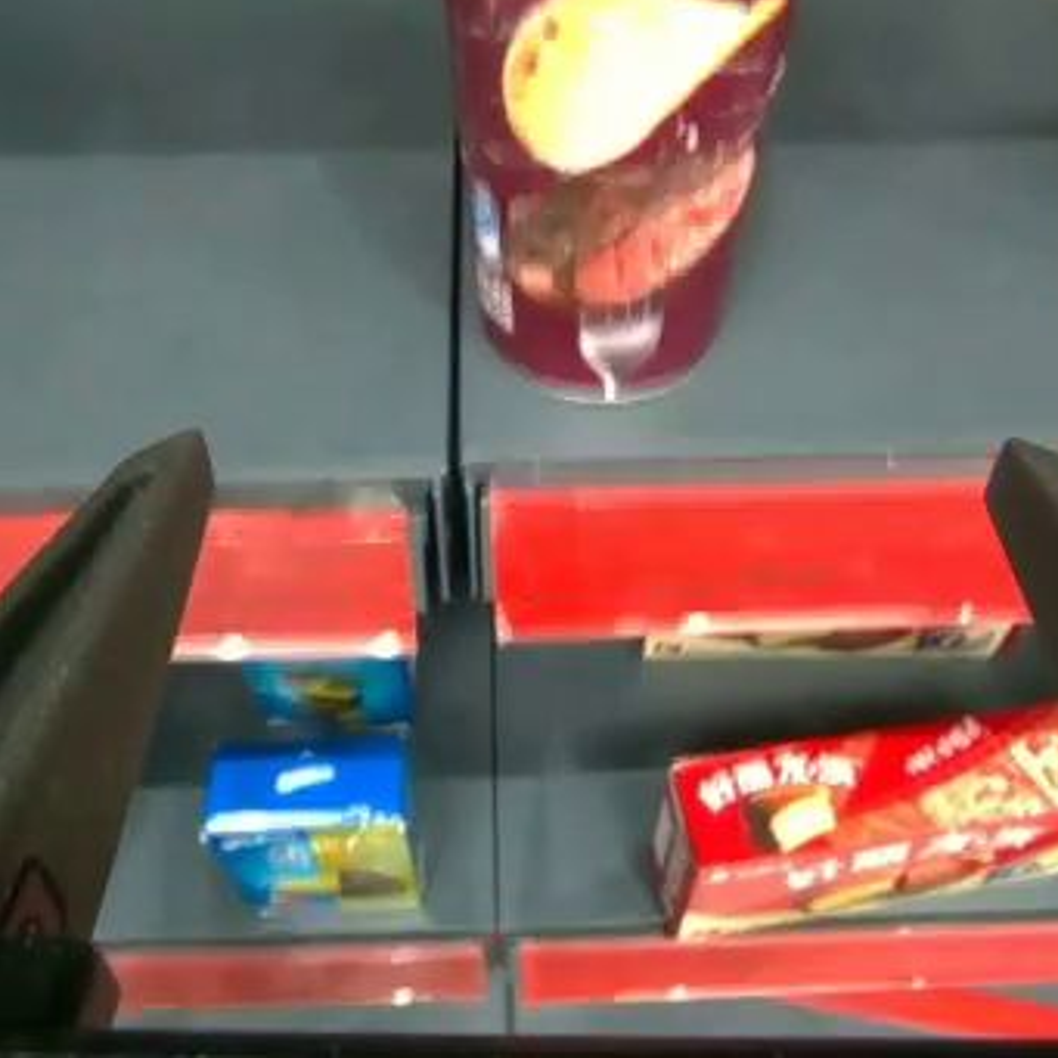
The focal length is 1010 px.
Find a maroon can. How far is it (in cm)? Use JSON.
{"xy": [618, 35], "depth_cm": 18.4}
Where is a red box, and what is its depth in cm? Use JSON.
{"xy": [839, 823], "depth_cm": 46.9}
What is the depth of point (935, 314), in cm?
26.8
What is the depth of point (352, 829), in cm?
45.5
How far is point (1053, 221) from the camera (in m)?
0.290
